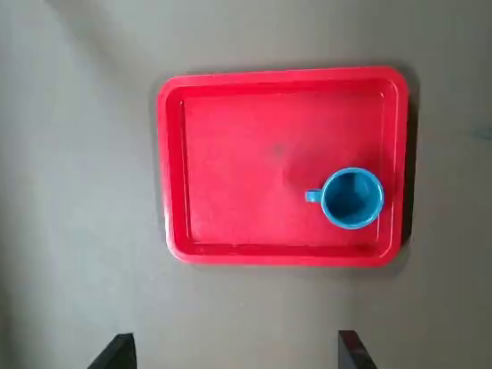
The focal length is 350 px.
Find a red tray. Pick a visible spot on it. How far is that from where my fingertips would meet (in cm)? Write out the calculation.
Where the fingertips would meet: pixel (239, 334), depth ≈ 15.6 cm
Red tray: pixel (250, 139), depth ≈ 49.5 cm
Forward = object depth − fingertip depth = 49.5 − 15.6 = 33.9 cm
Right of the fingertips ≈ -0.3 cm
Down from the fingertips ≈ -16.2 cm
Total distance = √(forward² + right² + down²) = √(33.9² + (-0.3)² + (-16.2)²) = 37.6 cm
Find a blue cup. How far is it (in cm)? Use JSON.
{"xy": [351, 195], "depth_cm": 48.8}
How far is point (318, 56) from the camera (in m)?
0.465
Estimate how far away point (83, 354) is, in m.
0.599
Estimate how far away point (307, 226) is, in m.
0.508
